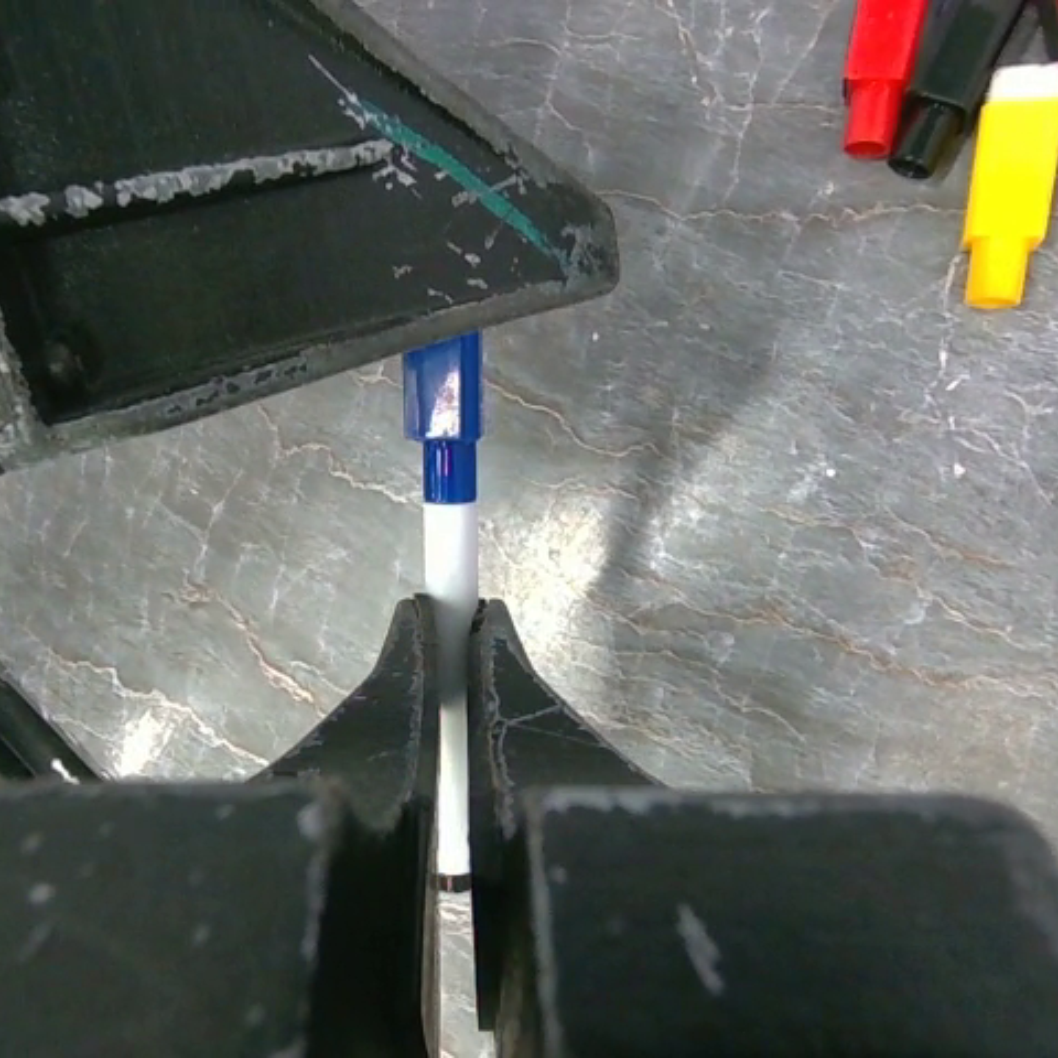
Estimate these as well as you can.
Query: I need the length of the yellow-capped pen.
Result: around 4 centimeters
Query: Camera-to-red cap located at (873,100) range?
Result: Looks like 16 centimeters.
